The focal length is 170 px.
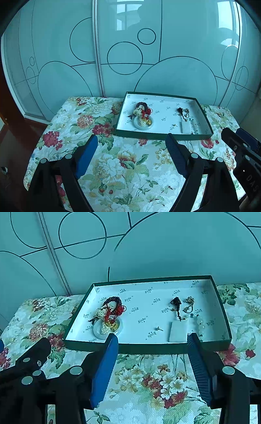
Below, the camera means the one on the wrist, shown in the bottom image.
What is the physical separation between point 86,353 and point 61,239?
0.333 metres

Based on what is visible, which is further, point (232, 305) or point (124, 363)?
point (232, 305)

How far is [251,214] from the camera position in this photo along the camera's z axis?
11.80 inches

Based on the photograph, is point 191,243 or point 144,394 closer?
point 144,394

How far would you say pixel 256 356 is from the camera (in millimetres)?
253

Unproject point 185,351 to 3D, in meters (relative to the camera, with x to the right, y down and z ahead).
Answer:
(0.097, 0.062, 0.297)

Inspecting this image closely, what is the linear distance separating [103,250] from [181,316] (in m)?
0.278

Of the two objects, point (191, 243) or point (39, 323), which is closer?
point (191, 243)

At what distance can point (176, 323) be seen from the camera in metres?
0.349

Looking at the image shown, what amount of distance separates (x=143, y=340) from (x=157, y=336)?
0.096 ft

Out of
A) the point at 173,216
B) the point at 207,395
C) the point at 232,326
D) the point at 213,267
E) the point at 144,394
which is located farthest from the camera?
the point at 213,267

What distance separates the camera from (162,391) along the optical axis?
0.862ft

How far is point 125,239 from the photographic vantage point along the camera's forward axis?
0.419m

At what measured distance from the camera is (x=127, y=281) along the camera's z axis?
45.9cm

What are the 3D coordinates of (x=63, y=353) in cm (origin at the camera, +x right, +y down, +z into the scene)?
(-15.2, 8.3, 36.4)

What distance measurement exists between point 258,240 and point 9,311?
108.0 cm

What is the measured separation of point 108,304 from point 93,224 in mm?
218

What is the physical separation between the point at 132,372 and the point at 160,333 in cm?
10.0

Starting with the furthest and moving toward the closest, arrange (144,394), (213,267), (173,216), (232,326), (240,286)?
1. (213,267)
2. (240,286)
3. (173,216)
4. (232,326)
5. (144,394)

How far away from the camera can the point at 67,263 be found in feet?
1.635

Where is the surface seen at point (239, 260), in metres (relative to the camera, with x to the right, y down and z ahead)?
(0.310, -0.158, 0.401)

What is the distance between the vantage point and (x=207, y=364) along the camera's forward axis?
0.272 ft

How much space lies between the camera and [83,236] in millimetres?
428
